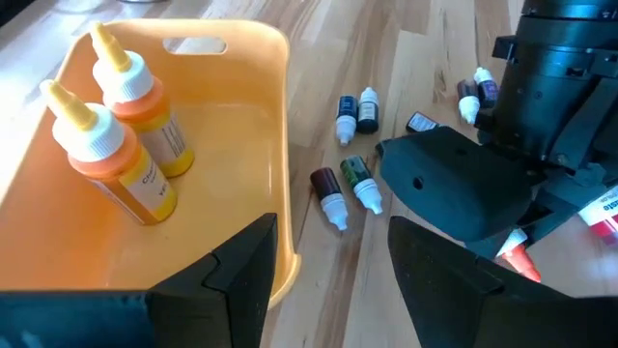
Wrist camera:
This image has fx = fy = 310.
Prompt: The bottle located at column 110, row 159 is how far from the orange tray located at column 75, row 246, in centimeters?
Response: About 7 cm.

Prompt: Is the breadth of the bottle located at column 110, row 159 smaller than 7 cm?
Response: Yes.

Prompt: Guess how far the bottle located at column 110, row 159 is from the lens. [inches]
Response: About 6 in.

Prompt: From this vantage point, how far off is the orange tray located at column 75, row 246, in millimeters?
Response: About 190 mm.

